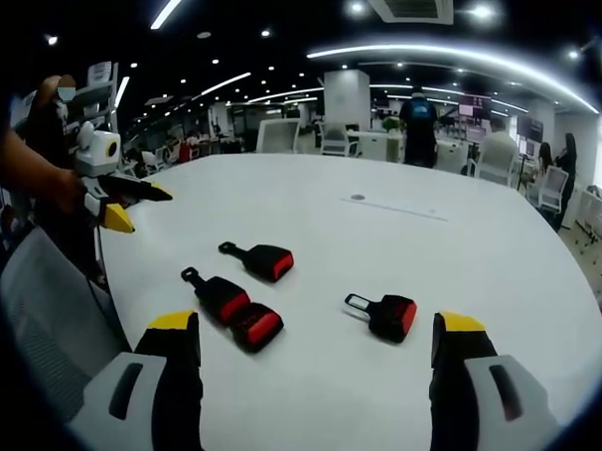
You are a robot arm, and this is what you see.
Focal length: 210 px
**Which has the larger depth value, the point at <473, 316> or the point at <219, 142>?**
the point at <219, 142>

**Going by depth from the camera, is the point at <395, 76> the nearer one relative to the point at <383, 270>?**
nope

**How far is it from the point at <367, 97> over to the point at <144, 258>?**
224.5 inches

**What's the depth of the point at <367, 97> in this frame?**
177.3 inches

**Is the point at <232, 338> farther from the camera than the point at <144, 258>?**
nope

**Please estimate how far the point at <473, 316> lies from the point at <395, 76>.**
248.1 inches

